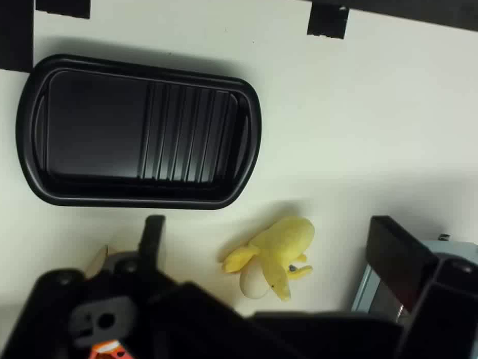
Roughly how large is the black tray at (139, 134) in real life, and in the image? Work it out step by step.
True size: about 26.2 cm
Opposite edges: (16, 123), (256, 157)
Size in pixels = sqrt((256 - 16)^2 + (157 - 123)^2) = 242 px
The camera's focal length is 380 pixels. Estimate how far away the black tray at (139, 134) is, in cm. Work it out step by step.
Depth = focal length * true size / size in pixels = 380 * 26.2 / 242 = 41.1 cm
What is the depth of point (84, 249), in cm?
45.7
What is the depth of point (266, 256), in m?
0.468
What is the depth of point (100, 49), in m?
0.384
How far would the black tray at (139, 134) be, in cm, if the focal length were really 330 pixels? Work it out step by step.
Depth = focal length * true size / size in pixels = 330 * 26.2 / 242 = 35.7 cm
